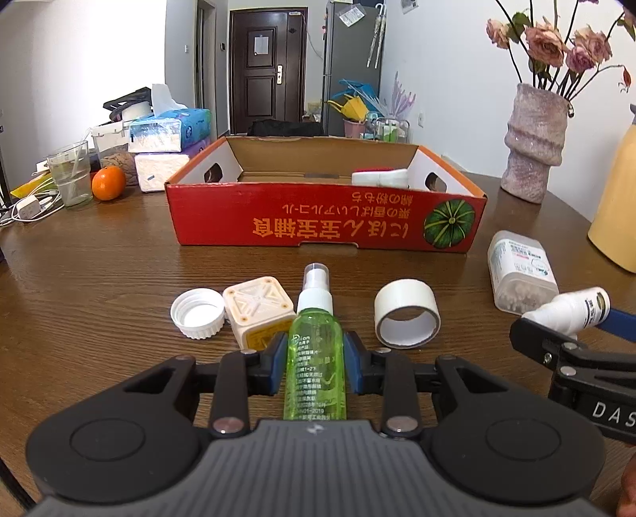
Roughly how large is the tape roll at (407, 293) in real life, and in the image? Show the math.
Real size ≈ 4.1 cm
Edge pixels: (374, 315), (438, 311)
Size in pixels = √((438 - 374)² + (315 - 311)²) = 64 px
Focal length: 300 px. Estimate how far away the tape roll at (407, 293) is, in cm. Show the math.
Distance from the camera = focal length · real size / size in pixels = 300 · 4.1 / 64 = 19.2 cm
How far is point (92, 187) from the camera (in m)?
0.377
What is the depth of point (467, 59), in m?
1.005
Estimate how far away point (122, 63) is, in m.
1.770
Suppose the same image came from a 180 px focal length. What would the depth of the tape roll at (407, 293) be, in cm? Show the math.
Distance from the camera = focal length · real size / size in pixels = 180 · 4.1 / 64 = 11.5 cm
